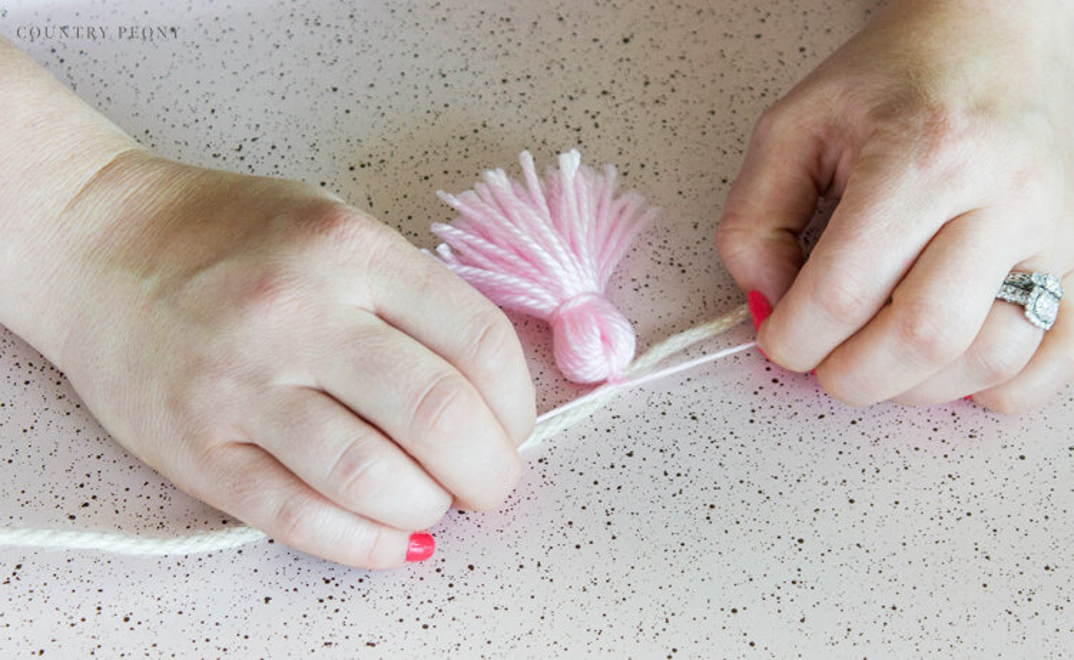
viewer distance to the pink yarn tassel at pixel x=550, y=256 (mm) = 301
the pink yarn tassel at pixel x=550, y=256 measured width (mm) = 50
